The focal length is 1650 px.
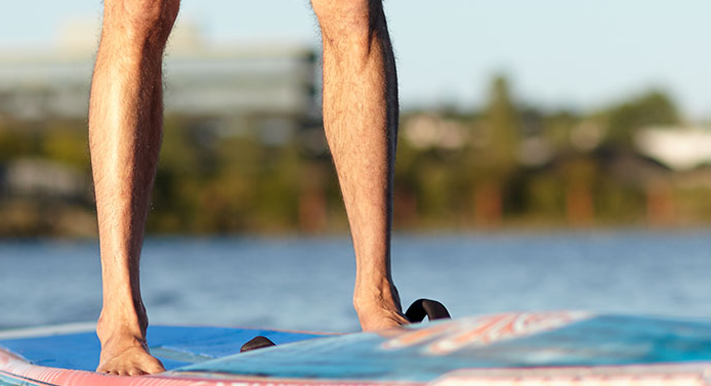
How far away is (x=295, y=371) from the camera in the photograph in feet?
12.3

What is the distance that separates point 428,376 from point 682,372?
59cm

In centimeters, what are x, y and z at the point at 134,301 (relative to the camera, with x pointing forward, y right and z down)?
(433, -58, 29)

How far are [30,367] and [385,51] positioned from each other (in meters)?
1.34

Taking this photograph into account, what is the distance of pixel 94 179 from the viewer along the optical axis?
460 centimetres

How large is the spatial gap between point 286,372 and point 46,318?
808 centimetres

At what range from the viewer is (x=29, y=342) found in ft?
17.5

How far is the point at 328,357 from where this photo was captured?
3.74m

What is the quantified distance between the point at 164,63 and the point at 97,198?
532mm

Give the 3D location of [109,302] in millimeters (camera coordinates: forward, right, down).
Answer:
(4366, -653, 290)

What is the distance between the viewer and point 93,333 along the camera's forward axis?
18.2ft

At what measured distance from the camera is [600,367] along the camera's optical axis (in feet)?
10.4

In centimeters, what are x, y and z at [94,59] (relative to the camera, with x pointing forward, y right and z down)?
(455, -72, -37)

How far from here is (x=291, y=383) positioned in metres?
3.67

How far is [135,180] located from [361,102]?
64 centimetres

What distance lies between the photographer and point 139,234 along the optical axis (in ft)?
14.2

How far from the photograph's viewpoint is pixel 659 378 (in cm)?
306
